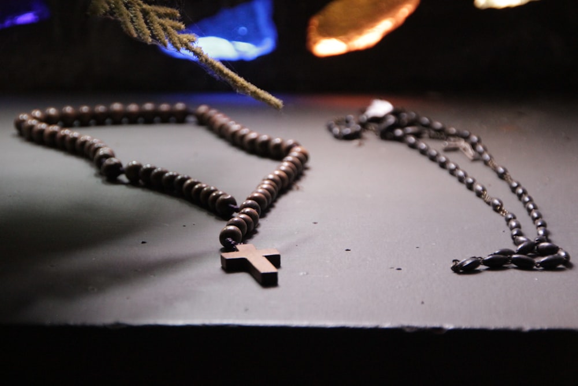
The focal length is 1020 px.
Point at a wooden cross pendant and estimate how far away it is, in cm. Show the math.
Position in the image: (254, 263)
Opposite edges: (221, 254), (278, 267)
Size in pixels = √((278 − 221)² + (267 − 254)²) = 58 px
Real size ≈ 2.7 cm
Distance from the camera = focal length × real size ÷ size in pixels = 1020 × 2.7 ÷ 58 = 47.5 cm
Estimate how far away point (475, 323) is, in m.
0.433
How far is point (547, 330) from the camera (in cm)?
43.1
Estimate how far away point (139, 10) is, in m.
0.501
